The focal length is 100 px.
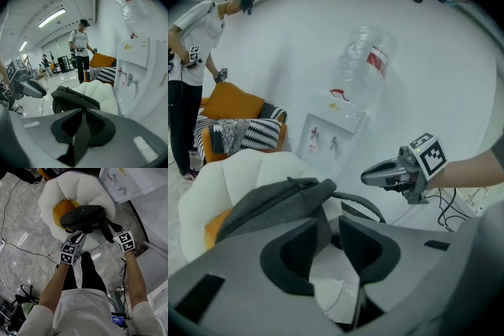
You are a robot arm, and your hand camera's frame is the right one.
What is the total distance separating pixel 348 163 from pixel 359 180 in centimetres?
16.1

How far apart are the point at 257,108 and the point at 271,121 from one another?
0.360 metres

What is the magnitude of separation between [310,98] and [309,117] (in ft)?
0.298

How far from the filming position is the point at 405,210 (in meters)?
0.769

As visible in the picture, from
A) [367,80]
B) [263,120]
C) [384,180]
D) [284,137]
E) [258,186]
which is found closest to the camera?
[384,180]

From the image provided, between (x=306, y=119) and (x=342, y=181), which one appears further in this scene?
(x=342, y=181)

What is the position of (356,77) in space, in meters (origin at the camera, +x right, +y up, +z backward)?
(0.101, 0.404, -0.351)

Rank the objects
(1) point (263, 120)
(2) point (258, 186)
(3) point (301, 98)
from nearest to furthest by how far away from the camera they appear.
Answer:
(2) point (258, 186)
(1) point (263, 120)
(3) point (301, 98)

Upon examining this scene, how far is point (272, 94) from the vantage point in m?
0.744

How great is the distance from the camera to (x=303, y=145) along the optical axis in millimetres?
514

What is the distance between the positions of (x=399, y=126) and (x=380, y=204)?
25.52 inches

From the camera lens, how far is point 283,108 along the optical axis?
774mm

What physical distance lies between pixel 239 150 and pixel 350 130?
653 mm

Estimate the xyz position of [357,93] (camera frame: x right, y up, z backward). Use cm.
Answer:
(10.8, 35.4, -40.5)

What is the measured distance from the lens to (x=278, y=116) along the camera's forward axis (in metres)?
0.746

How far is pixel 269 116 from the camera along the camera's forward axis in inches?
28.89

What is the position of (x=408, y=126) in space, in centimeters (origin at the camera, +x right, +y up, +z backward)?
(48.8, 27.5, -56.9)

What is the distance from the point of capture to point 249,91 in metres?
0.788

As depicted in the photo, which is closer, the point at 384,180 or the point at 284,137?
the point at 384,180

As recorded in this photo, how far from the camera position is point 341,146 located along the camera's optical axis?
1.484 feet

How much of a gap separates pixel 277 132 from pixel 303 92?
1.313ft

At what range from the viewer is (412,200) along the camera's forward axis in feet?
0.702

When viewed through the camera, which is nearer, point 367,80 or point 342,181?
point 367,80
